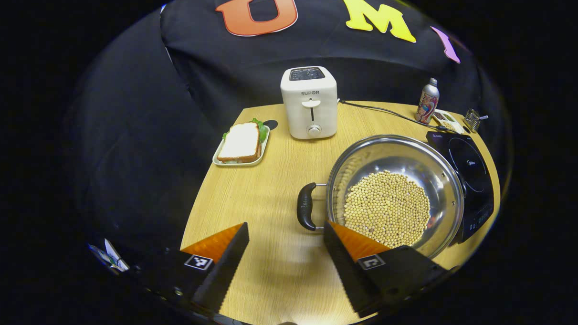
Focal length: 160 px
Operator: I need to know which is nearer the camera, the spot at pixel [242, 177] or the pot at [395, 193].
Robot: pot at [395, 193]
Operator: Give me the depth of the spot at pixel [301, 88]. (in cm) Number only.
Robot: 25.7
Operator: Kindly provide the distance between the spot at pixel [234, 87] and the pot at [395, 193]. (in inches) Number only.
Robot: 25.4
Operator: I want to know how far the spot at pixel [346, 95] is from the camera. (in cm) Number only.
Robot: 52.9
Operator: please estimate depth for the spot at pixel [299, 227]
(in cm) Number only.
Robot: 22.5
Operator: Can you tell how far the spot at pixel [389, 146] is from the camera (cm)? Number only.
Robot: 23.8
